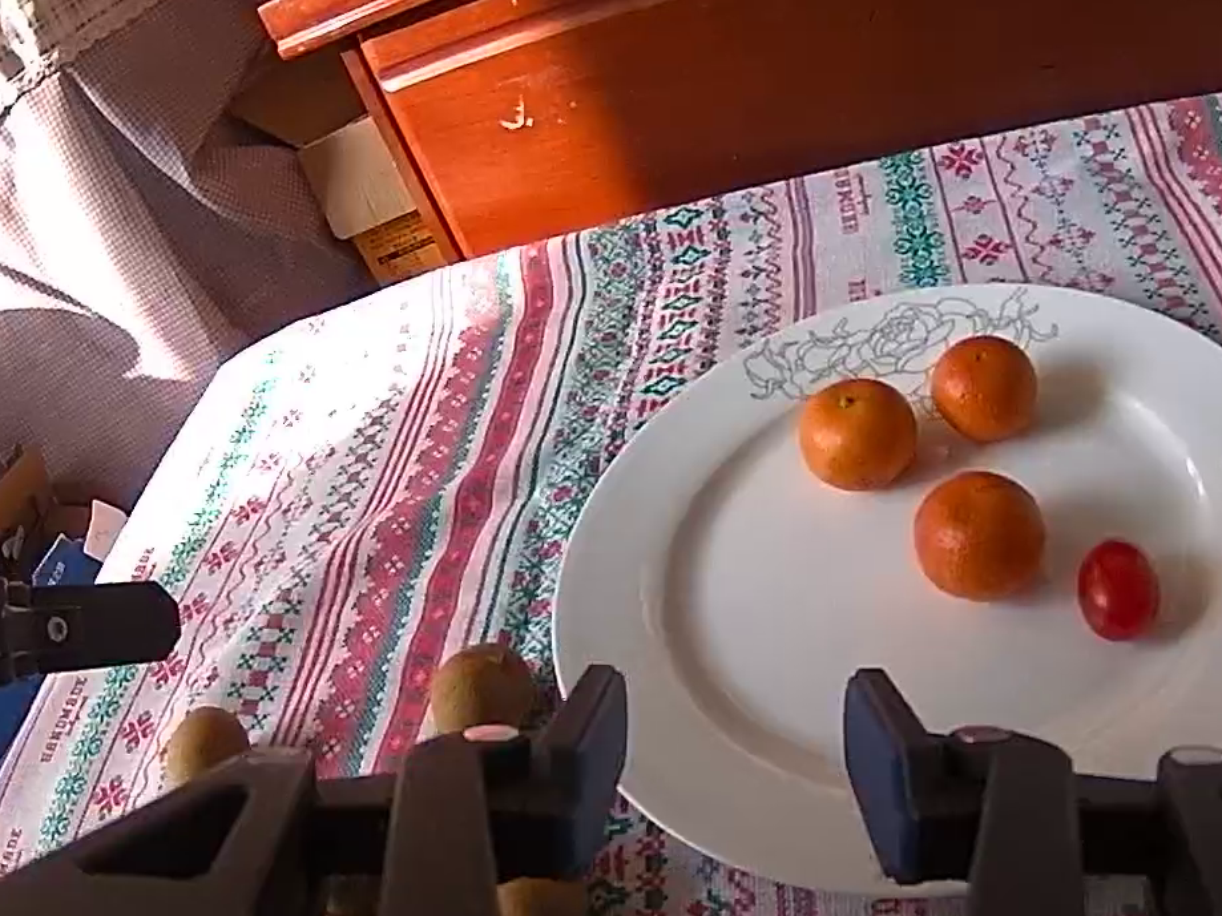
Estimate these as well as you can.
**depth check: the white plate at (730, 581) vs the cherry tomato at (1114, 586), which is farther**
the white plate

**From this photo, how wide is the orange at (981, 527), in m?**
0.032 m

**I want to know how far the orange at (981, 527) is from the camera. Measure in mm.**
227 mm

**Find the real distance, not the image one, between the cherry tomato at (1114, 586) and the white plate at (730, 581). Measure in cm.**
10.6 cm

